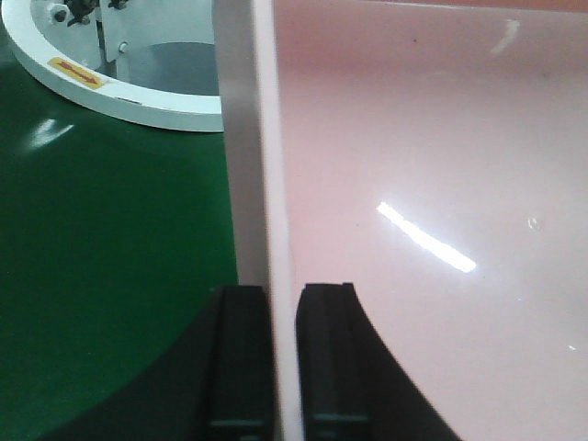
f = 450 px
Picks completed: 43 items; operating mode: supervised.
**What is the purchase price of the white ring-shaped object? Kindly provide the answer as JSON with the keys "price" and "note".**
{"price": null, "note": "The price cannot be determined from the photo."}

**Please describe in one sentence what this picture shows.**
The picture shows a close view past two dark gripper fingers of a pale upright edge separating a green surface from a glossy pinkish-white one, with part of a white ring-shaped object at the upper left.

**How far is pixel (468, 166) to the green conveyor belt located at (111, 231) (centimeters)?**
37.2 centimetres

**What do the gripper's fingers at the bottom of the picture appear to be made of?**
Possibly black plastic or rubber

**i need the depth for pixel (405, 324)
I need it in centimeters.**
21.4 centimetres

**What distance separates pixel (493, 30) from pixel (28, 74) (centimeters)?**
61.2 centimetres

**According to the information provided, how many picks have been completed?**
The number of picks completed is 43 items.

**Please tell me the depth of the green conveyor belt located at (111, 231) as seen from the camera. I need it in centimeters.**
48.0 centimetres

